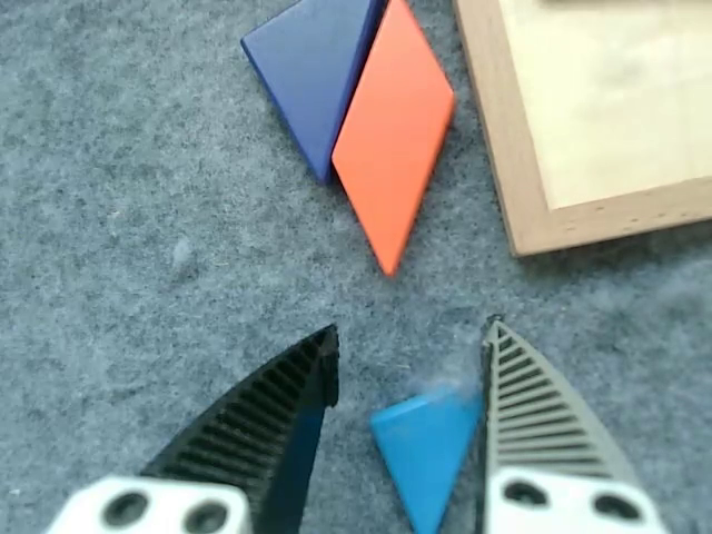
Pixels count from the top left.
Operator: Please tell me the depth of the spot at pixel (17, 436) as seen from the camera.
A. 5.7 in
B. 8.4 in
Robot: A
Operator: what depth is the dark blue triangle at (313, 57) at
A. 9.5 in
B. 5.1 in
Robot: B
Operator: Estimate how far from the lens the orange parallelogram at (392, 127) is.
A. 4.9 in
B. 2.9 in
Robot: A
